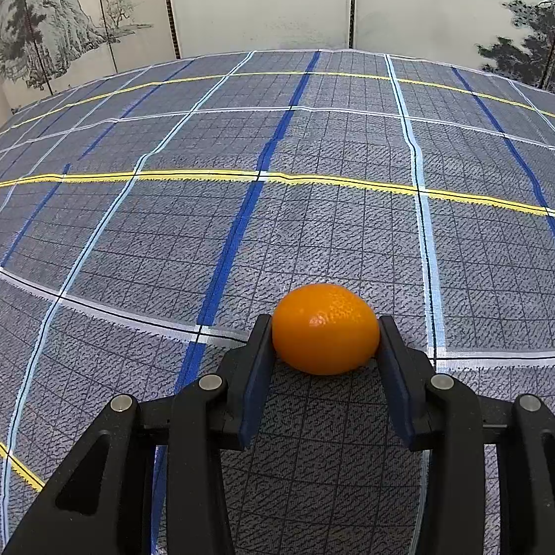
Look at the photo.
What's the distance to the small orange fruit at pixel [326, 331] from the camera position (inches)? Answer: The small orange fruit at pixel [326, 331] sits about 3.8 inches away.
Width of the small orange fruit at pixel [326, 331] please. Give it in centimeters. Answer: Looks like 3.7 centimeters.
